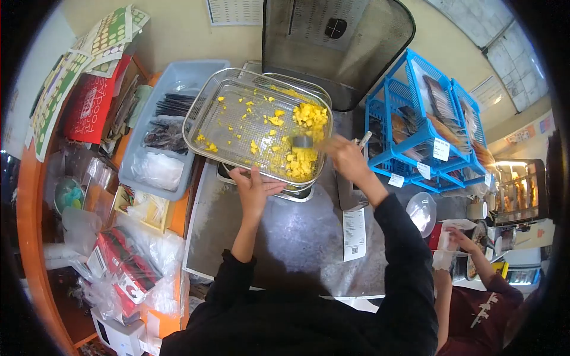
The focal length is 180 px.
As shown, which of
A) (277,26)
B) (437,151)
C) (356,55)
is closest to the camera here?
(437,151)

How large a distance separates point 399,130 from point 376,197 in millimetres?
245

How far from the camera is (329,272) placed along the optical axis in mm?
502

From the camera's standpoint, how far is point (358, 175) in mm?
364

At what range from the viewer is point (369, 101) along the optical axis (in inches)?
23.20

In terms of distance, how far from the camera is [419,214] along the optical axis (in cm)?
52.7

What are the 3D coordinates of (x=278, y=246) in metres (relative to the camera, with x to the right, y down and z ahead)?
(-0.006, 0.204, 0.514)

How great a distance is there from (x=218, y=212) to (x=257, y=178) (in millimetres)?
206

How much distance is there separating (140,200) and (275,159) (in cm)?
45.7

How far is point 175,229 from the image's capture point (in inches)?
19.72

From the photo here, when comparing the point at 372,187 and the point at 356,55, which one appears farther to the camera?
the point at 356,55

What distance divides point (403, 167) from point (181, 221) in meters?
0.783

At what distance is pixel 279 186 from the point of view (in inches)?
16.74

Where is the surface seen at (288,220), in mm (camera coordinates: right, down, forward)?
(22, 128, 529)

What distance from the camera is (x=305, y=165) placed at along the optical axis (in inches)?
18.76

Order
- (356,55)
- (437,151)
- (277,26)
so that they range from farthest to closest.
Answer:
(356,55) → (277,26) → (437,151)

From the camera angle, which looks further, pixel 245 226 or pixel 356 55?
pixel 356 55

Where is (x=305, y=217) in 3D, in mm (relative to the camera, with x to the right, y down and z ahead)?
(72, 123, 536)

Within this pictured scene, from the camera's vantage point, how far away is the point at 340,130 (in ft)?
1.969

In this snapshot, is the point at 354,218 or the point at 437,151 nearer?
the point at 437,151

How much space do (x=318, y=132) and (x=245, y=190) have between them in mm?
277

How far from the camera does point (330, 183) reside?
0.568 meters

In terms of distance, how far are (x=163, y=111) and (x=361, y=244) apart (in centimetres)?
81.1
